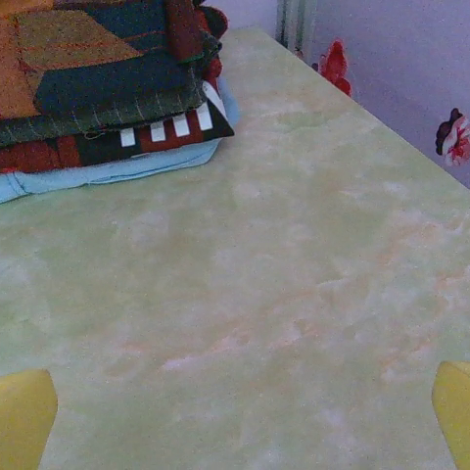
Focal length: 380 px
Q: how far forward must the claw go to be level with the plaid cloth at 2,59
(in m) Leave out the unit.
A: 0.116
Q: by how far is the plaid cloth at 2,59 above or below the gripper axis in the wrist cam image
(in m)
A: up by 0.073
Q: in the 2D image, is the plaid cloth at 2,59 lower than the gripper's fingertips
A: no
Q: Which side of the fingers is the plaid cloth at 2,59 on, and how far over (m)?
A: left by 0.106
